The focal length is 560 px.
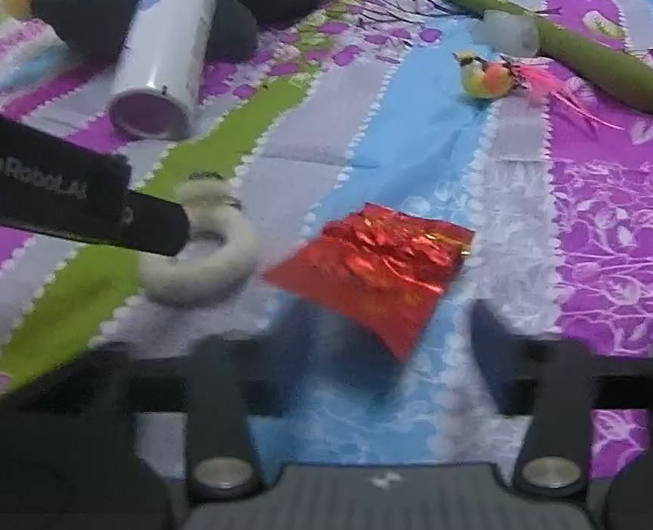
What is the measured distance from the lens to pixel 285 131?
1.117 feet

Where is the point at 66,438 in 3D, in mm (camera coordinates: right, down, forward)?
(-37, 25, 70)

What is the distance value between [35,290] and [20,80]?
346mm

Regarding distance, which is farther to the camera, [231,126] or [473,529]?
[231,126]

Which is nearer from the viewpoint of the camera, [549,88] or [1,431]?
[1,431]

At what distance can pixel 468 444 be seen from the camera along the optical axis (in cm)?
16.4

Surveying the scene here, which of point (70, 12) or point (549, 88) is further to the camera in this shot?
point (70, 12)

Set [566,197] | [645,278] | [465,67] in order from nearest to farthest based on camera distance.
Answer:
[645,278] < [566,197] < [465,67]

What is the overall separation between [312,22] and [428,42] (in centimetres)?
10.8

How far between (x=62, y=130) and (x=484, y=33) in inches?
13.76

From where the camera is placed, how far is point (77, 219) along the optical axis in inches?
5.44

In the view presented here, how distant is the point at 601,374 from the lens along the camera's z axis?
9.0 cm

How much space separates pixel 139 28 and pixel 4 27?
1.491ft

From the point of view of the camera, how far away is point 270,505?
0.061 metres

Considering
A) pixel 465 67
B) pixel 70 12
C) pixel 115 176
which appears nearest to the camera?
pixel 115 176

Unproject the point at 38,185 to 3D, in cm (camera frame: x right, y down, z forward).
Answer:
(-7.0, -1.7, 12.2)

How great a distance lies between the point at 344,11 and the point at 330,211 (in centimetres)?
29.7

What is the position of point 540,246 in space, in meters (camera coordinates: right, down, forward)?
(0.094, -0.007, 0.236)

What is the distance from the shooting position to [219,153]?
0.326 m

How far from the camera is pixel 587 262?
0.729ft

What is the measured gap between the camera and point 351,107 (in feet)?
1.180

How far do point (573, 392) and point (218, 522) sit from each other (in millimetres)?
57

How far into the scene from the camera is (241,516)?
0.196 ft
